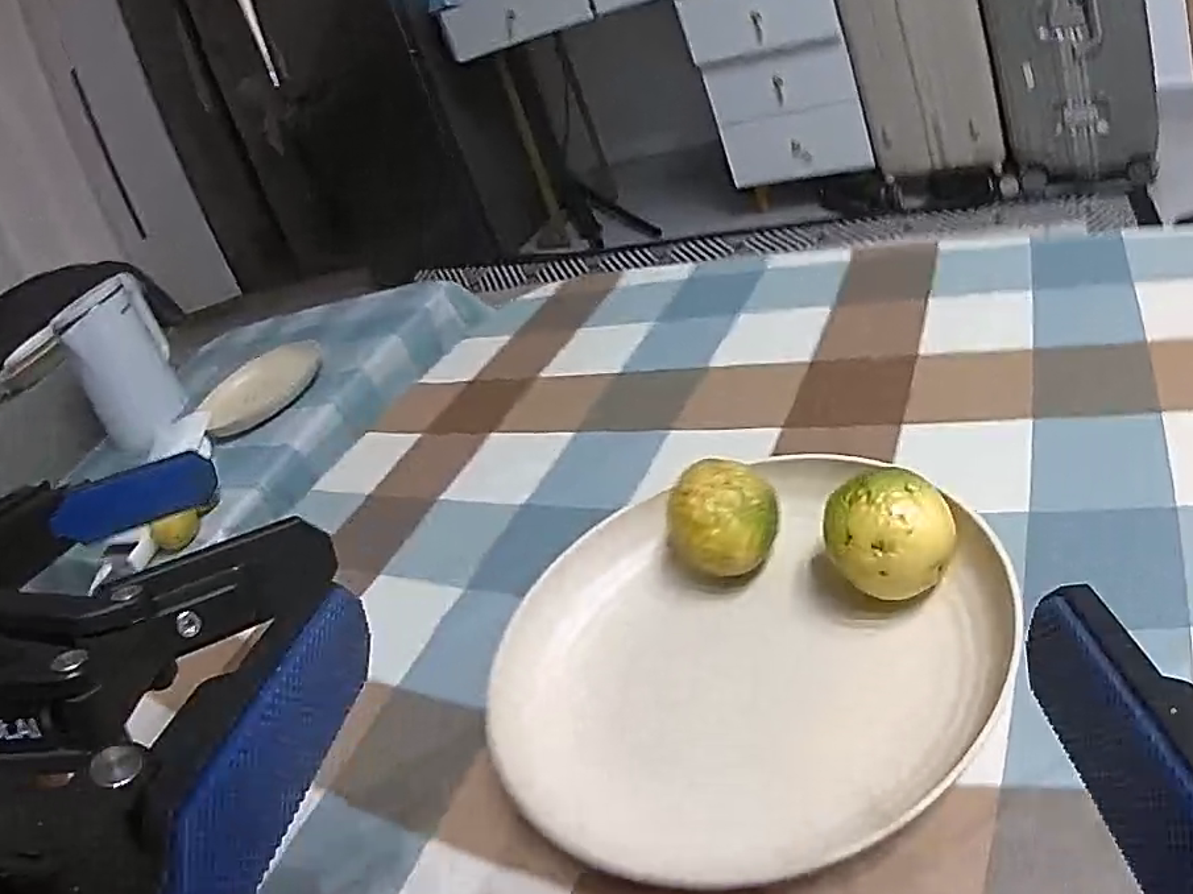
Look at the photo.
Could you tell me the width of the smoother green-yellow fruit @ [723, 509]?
4.4 centimeters
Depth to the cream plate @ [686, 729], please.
27.8 centimeters
